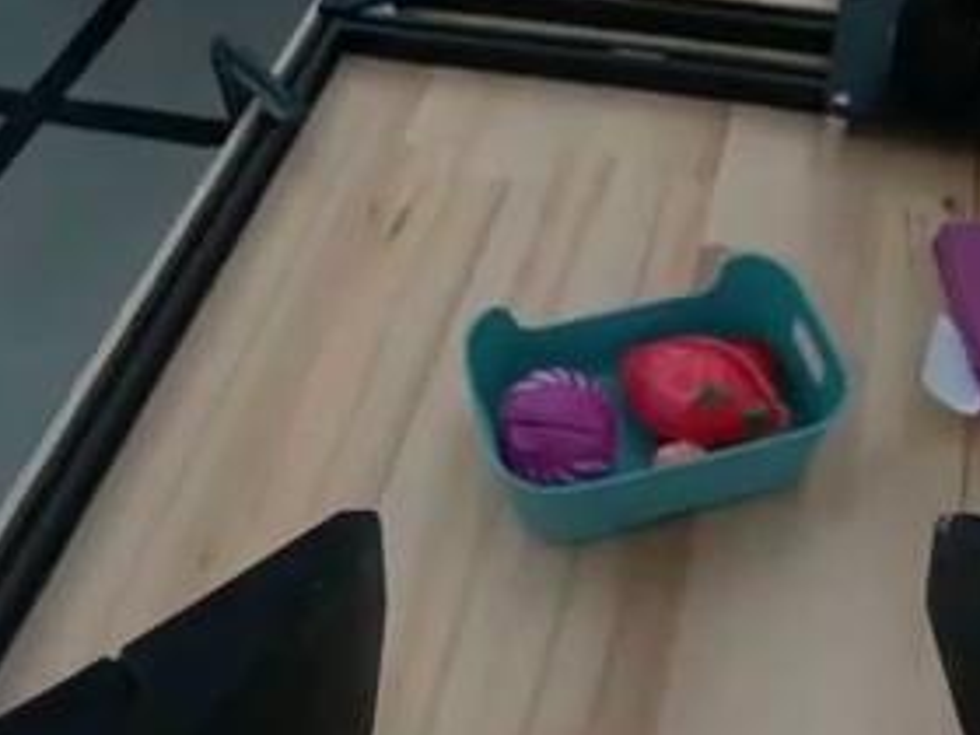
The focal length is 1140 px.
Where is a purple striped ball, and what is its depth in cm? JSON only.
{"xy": [554, 421], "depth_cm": 48.2}
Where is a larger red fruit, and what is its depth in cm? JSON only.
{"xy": [705, 386], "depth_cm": 48.9}
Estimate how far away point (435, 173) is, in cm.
64.1
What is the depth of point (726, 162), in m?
0.638
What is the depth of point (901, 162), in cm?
63.3
